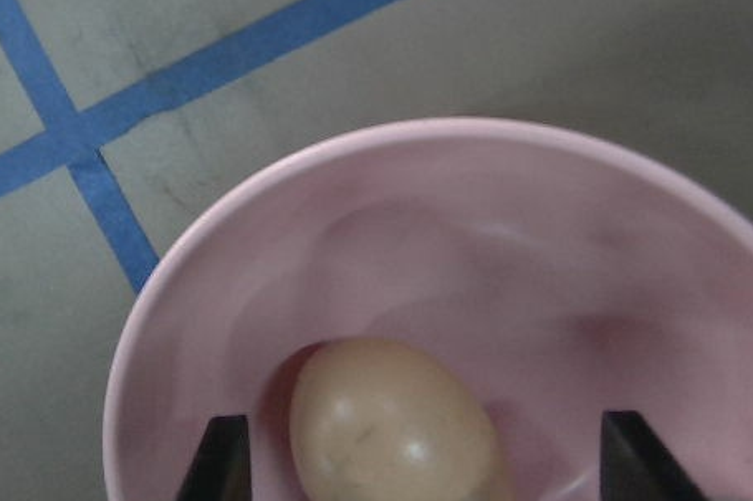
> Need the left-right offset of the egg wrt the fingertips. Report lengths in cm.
0.5 to the left
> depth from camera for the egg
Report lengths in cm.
15.5
